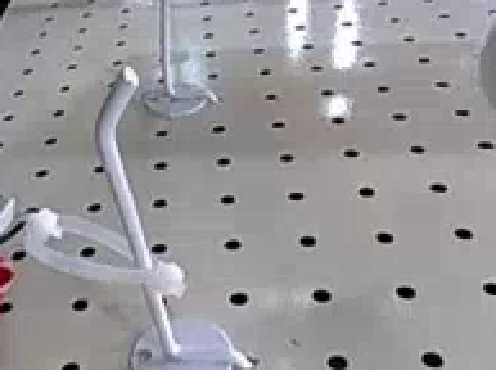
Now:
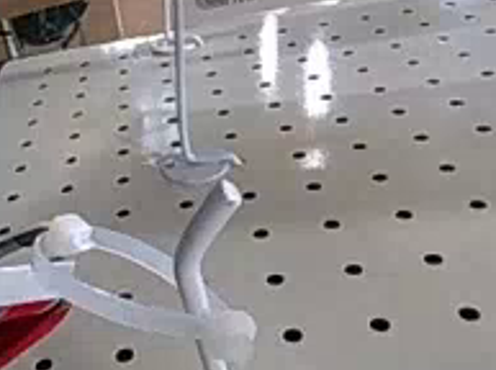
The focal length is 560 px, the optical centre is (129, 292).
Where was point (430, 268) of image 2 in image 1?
[361, 199]
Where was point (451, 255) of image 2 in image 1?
[382, 190]
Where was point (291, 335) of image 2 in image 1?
[231, 244]
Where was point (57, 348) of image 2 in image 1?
hidden
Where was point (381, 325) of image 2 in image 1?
[309, 241]
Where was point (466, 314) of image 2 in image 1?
[382, 238]
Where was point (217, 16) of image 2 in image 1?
out of view
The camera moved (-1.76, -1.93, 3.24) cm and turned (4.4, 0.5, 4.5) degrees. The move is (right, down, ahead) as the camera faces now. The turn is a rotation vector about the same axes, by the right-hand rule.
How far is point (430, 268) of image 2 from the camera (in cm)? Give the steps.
In image 1: (361, 199)
Lens distortion: small
Without the rotation = (361, 199) rotated by (-4.4, -0.5, -4.5) degrees = (347, 226)
Shift in x = 347 - 430 = -83 px
Pixels from centre = 347 - 129 = 218 px
Depth = (focal length × move right - pixels from centre × move ahead) / shift = (560 × (-1.76) - 218 × 3.24) / (-83) = (-985.6 - 706.32) / (-83) = -1691.92 / (-83) = 20.4 cm
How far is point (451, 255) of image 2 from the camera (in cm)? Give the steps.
In image 1: (382, 190)
Lens distortion: small
Without the rotation = (382, 190) rotated by (-4.4, -0.5, -4.5) degrees = (366, 215)
Shift in x = 366 - 451 = -85 px
Pixels from centre = 366 - 129 = 237 px
Depth = (focal length × move right - pixels from centre × move ahead) / shift = (560 × (-1.76) - 237 × 3.24) / (-85) = (-985.6 - 767.88) / (-85) = -1753.48 / (-85) = 20.6 cm
